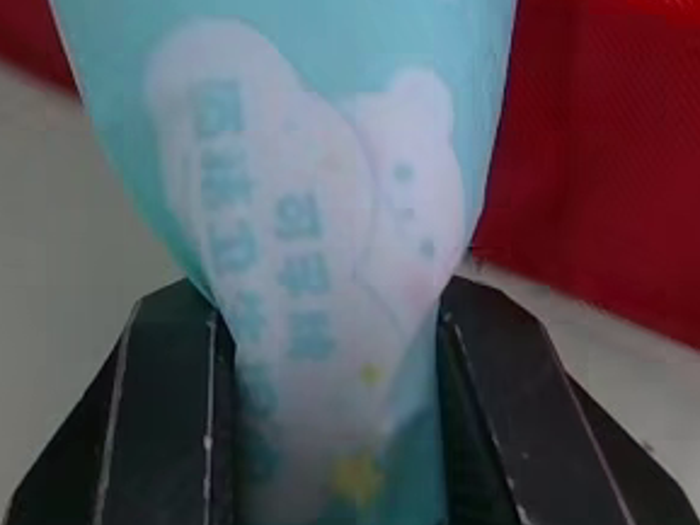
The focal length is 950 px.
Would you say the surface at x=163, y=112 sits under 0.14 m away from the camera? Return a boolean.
True

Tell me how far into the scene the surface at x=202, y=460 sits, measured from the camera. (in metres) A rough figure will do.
0.06 m.

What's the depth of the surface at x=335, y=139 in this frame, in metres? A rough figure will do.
0.07 m.

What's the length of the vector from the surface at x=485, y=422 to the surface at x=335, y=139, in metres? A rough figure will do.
0.02 m.

